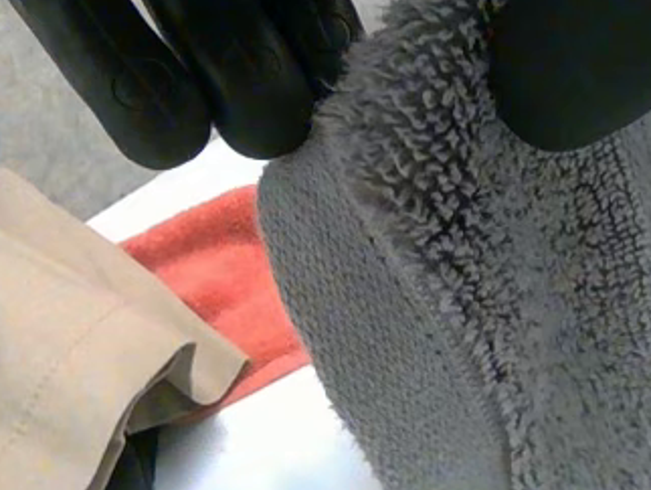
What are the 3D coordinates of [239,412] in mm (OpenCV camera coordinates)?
(-34, 65, 321)

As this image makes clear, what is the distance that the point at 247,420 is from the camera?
12.43 inches

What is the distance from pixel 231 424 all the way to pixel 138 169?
1.295 ft

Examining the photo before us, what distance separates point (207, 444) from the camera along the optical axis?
315 millimetres

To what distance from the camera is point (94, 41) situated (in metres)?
0.109

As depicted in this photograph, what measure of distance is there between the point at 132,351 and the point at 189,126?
0.185 metres

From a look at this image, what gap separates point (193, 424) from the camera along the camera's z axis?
1.080 feet

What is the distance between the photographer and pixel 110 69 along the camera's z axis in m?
0.109

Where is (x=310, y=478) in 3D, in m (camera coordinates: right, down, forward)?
(-0.005, 0.079, 0.279)

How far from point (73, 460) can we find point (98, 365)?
3.2 centimetres

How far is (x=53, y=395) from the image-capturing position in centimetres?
27.9

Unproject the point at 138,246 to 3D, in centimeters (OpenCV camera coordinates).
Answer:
(-10.2, 0.0, 43.9)

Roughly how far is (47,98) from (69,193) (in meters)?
0.081

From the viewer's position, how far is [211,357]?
33.2 centimetres

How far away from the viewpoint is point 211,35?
0.112 m

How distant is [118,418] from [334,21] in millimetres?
190

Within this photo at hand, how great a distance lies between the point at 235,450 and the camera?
30.6 cm
